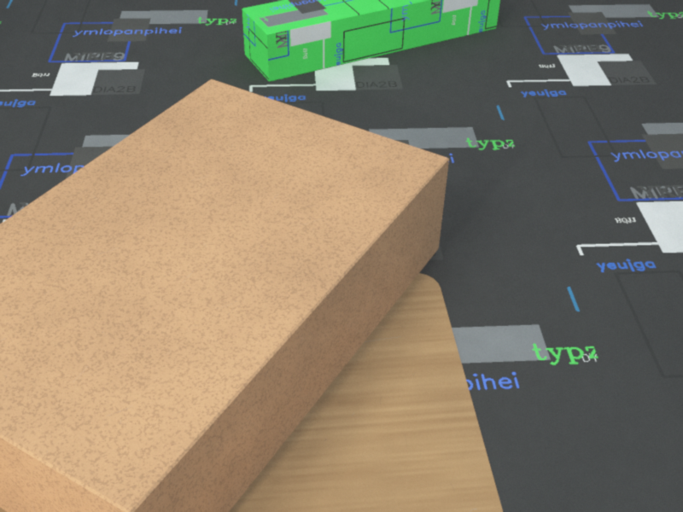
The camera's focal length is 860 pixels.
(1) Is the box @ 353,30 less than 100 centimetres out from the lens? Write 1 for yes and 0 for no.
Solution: 1
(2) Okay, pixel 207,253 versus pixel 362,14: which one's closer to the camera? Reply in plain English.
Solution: Checking pixel 207,253 against pixel 362,14, the one with less depth is pixel 207,253.
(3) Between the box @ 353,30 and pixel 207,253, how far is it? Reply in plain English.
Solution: A string stretched from pixel 207,253 to the box @ 353,30 would measure 28.7 centimetres.
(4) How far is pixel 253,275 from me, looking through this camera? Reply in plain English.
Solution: The camera is separated from pixel 253,275 by 34.8 centimetres.
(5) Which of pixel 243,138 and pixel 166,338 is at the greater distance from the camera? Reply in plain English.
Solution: Of pixel 243,138 and pixel 166,338, the one farther from the camera is pixel 243,138.
